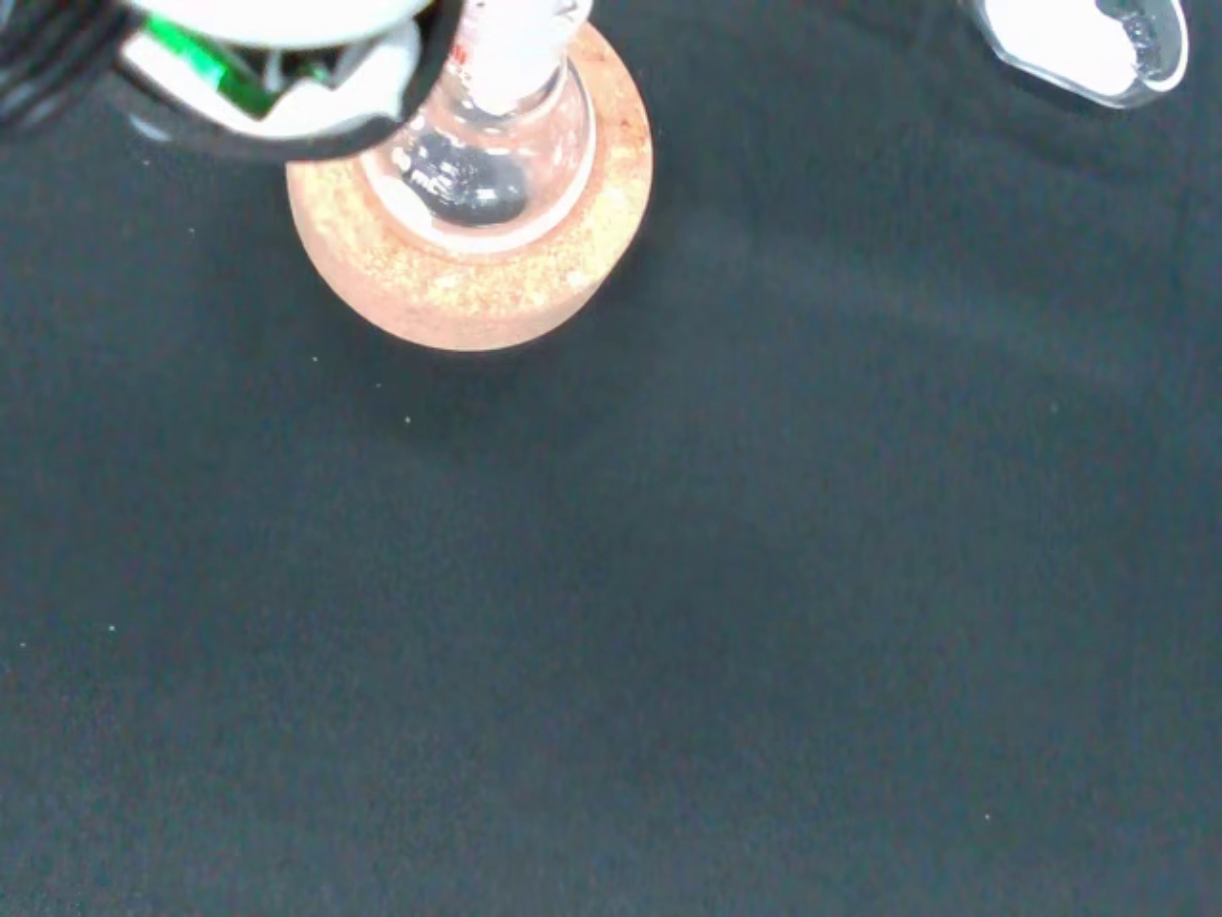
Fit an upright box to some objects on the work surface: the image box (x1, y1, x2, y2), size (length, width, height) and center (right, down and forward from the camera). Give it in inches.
round cork ring: [286, 25, 653, 352]; [3.2, 2.1, 1.1]; [-1.0, -2.1, 10.4] in

